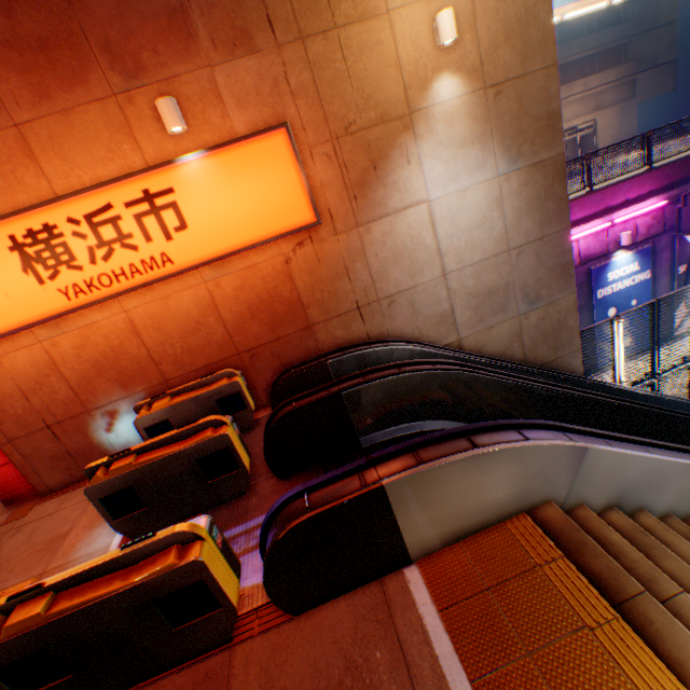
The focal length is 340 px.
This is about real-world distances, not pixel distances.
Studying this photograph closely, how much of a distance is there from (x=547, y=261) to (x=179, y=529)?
8.25m

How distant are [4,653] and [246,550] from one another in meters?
2.04

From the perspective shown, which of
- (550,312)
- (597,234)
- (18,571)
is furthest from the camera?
(597,234)

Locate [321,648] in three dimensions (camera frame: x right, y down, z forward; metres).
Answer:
(-0.20, 2.57, 2.92)

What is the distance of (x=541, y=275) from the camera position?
7691 millimetres

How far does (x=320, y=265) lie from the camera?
6.65m

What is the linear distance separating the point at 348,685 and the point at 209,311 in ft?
18.5

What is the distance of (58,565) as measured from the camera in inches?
193

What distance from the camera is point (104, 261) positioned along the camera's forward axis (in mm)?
5719

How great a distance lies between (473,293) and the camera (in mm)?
7488

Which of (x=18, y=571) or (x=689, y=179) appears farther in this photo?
(x=689, y=179)

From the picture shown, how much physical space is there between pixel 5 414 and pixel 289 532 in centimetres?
666

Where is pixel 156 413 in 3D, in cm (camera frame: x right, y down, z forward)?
(-337, 123, 619)

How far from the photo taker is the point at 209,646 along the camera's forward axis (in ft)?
10.4

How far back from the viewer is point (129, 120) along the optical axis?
538 cm

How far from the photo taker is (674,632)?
2.34m

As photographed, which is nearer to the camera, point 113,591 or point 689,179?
point 113,591

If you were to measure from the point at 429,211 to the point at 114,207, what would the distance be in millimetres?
5497

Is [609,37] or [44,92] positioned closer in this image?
[44,92]

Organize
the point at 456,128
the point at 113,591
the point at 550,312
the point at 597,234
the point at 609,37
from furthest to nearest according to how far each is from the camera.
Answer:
the point at 609,37, the point at 597,234, the point at 550,312, the point at 456,128, the point at 113,591

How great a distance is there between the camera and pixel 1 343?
5.95 m

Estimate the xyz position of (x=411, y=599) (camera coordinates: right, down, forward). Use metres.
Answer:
(0.58, 2.24, 3.04)

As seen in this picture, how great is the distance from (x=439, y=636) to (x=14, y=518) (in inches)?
314
